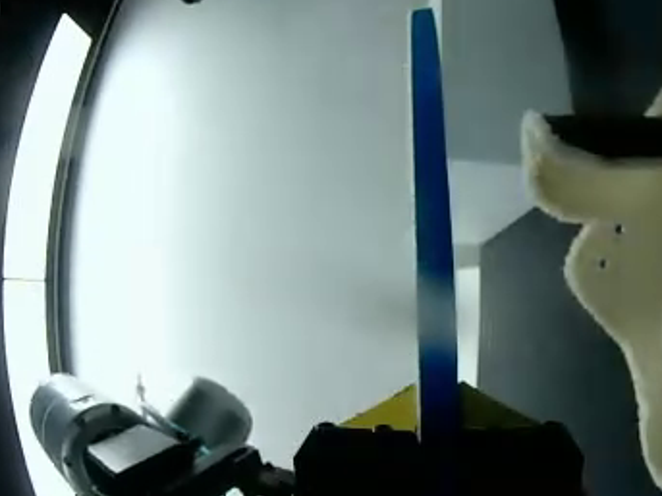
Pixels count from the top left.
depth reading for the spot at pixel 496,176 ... 0.37m
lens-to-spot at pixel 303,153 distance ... 1.66m
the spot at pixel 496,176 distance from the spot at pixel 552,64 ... 0.14m
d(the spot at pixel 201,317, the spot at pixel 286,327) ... 0.36m
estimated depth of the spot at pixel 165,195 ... 1.69m
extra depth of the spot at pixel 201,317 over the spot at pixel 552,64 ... 1.26m
